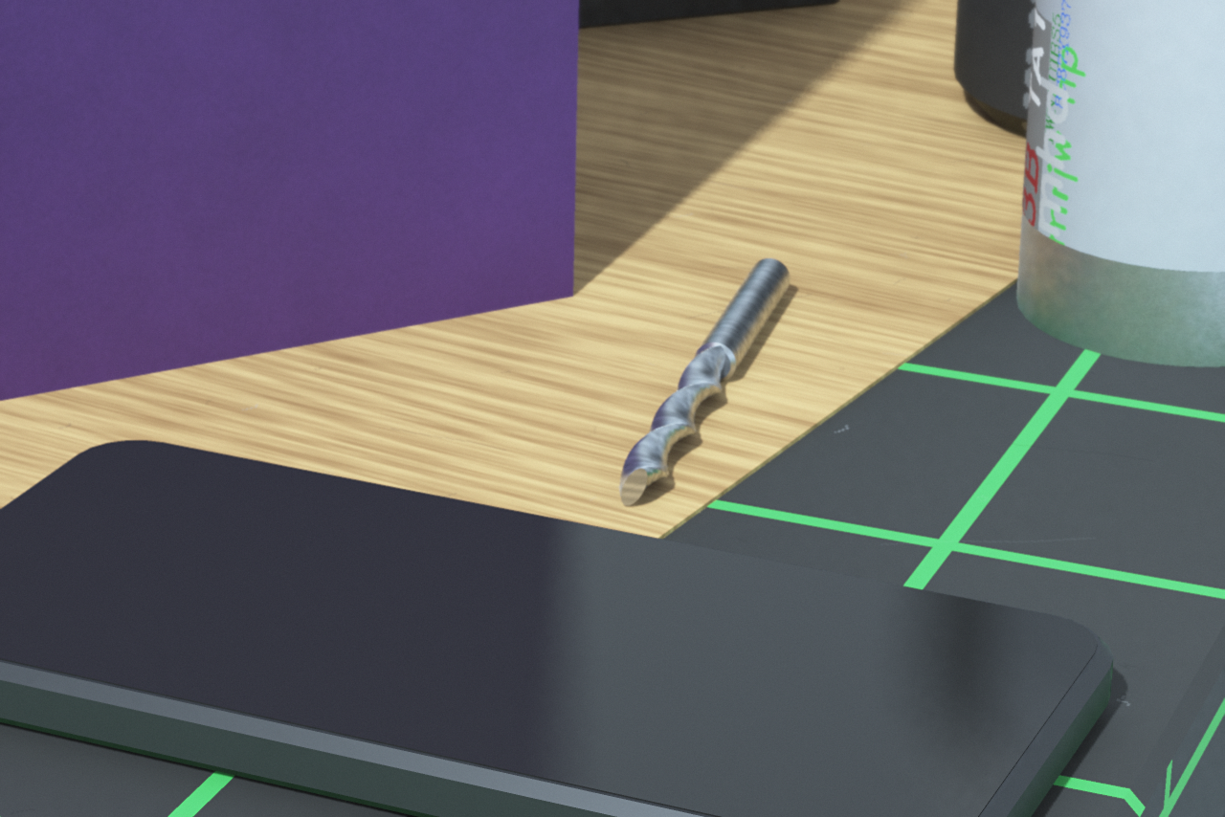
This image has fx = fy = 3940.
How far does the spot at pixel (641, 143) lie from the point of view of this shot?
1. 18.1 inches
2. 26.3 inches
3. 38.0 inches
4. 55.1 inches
2.
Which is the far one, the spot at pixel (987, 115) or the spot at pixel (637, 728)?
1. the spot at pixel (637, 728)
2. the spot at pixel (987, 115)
2.
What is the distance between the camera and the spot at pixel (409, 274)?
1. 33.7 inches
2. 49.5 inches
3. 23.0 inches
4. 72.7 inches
3.
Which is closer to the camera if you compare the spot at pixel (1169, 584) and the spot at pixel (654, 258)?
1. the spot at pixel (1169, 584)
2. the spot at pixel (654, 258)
1.
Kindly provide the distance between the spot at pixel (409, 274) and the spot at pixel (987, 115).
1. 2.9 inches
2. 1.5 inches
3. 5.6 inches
3.
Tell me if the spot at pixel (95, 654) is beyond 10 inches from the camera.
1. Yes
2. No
1.
